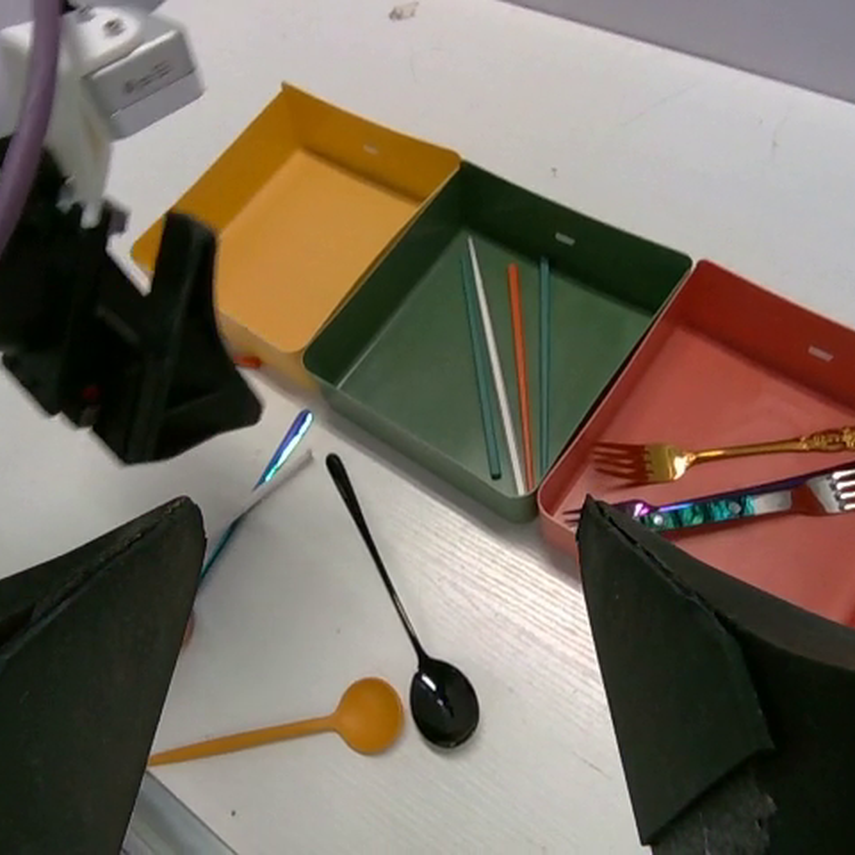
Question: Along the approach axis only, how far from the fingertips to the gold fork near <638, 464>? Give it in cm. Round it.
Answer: Approximately 19 centimetres.

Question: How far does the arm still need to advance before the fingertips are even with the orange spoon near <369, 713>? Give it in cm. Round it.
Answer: 5 centimetres or so.

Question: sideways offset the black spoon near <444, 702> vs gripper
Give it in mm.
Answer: Roughly 20 millimetres right.

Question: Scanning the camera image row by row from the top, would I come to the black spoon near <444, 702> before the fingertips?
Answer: No.

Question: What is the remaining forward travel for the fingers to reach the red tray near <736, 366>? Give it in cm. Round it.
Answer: I'd say 26 centimetres.

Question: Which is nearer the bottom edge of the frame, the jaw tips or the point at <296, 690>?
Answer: The point at <296, 690> is nearer the bottom of the frame than the jaw tips.

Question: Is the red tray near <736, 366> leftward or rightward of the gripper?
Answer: The answer is right.

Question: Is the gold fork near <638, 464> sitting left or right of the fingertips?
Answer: Right, I think.

